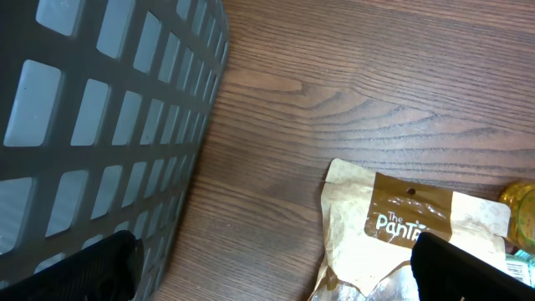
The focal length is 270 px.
The lateral correction needed for the grey basket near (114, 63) is to the left.
Counting only the direction the gripper points, the snack bag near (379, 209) is ahead of the jaw tips by 122 millimeters.
Measured sideways from the fingers, the position of the yellow liquid bottle is 214 millimeters to the right.
From the hand camera's perspective, the grey basket is offset from the gripper centerline by 56 millimeters up.
